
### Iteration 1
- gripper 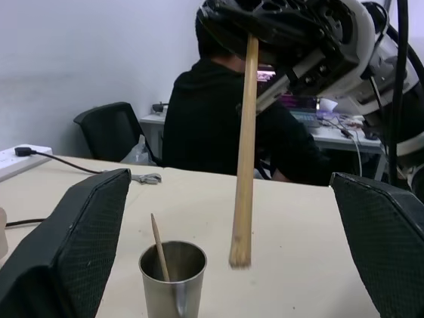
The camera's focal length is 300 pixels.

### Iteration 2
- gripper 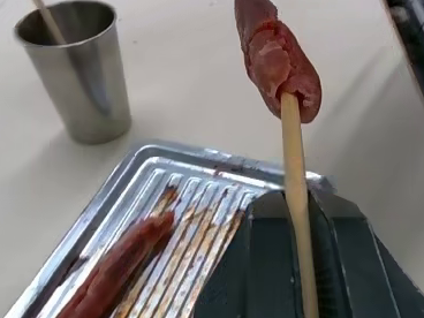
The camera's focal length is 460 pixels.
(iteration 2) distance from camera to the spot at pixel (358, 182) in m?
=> 0.296 m, roughly.
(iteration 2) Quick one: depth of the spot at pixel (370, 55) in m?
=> It's roughly 0.409 m from the lens.
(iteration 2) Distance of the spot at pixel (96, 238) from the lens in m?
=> Close to 0.272 m.
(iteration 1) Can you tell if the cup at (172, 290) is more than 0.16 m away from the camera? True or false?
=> true
